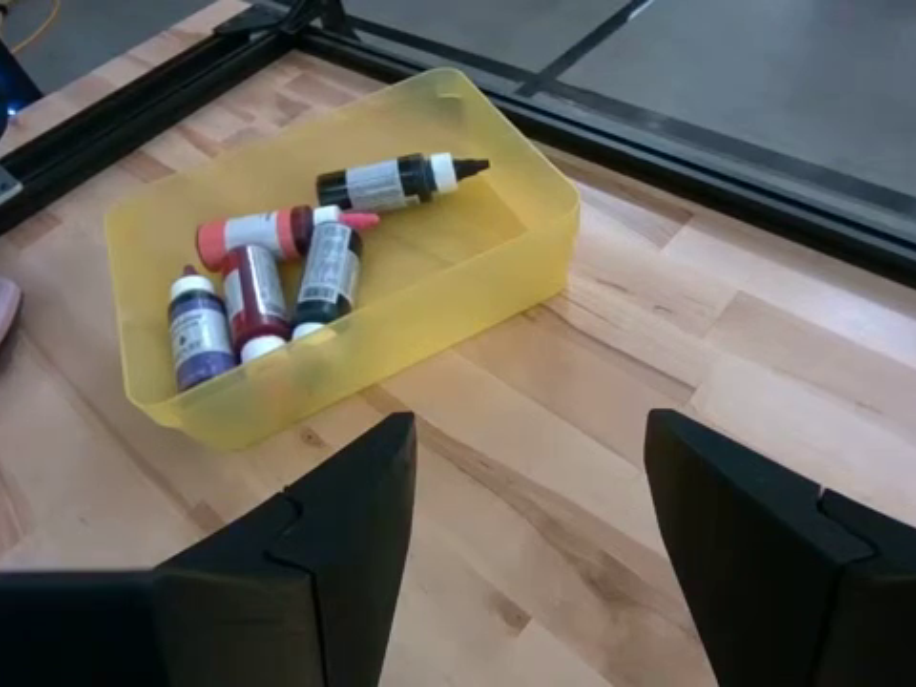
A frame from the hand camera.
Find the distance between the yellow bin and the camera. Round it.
approx. 33 cm
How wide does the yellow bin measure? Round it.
approx. 26 cm
